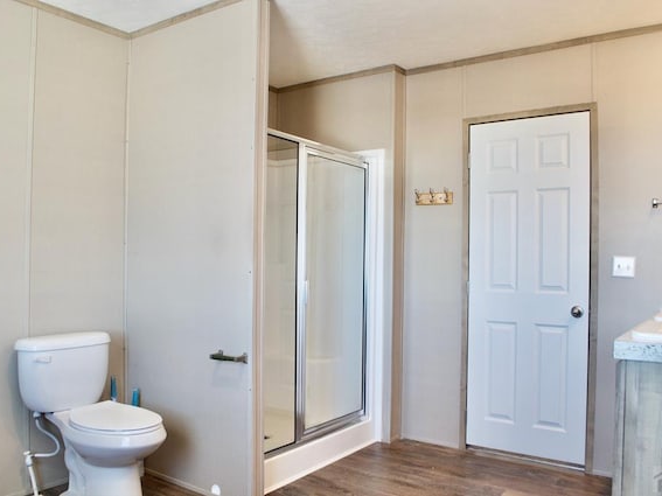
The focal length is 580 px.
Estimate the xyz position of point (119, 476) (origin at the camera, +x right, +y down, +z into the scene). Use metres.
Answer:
(-0.91, 0.98, 2.47)

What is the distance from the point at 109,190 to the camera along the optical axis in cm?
312

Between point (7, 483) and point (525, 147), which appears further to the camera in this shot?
point (525, 147)

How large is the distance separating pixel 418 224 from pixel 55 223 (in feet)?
7.00

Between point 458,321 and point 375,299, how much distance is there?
1.78 ft

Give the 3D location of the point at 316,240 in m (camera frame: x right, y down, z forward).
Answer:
(-0.08, -0.04, 3.49)

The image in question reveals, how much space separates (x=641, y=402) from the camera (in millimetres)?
1656

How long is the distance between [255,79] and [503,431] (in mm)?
2441

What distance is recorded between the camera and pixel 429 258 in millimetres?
3705

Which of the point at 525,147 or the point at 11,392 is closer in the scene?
the point at 11,392

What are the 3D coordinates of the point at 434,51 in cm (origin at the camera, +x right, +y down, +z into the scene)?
(62, -117, 344)

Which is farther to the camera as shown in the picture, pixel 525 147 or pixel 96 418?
pixel 525 147

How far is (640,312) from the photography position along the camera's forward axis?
3.04m

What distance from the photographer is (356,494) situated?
9.50 ft

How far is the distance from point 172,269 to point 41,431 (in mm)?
992

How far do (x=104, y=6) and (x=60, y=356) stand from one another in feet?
5.60

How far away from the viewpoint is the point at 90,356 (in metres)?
2.76

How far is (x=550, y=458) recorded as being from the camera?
3.28 m

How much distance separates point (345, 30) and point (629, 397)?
2296 mm

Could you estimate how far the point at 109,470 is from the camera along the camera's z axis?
2.46 meters

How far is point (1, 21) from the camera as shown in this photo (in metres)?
2.66
